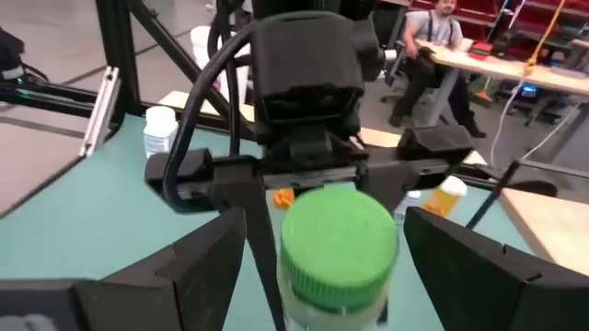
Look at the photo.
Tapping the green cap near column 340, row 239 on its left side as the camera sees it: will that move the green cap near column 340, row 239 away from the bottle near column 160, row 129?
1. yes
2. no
1. yes
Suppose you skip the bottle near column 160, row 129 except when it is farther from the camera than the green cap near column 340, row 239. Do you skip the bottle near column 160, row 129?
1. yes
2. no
2. no
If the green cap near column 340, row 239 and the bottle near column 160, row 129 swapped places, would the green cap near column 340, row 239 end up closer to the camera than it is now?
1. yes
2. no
2. no
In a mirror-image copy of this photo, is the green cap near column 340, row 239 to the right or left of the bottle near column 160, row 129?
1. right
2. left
2. left
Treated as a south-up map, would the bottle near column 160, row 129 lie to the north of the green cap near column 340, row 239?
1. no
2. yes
1. no
